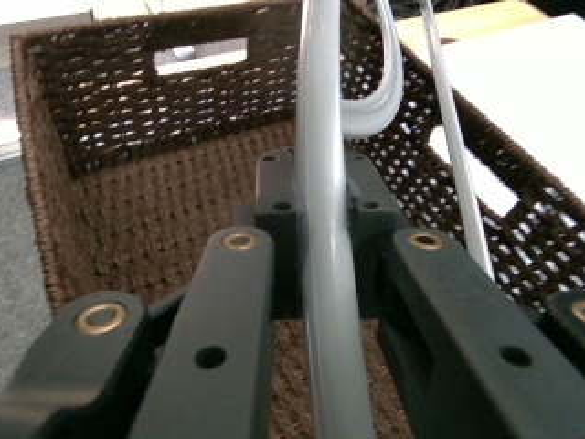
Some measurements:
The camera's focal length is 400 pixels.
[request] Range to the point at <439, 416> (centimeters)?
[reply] approx. 6.2 centimeters
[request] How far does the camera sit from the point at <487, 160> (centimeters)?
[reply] approx. 26.4 centimeters
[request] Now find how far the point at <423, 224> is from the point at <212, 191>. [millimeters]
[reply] approx. 179 millimeters
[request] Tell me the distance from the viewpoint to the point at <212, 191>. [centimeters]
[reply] approx. 33.5 centimeters
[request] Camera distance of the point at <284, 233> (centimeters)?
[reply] approx. 8.9 centimeters
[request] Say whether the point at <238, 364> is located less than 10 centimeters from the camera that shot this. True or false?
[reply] true
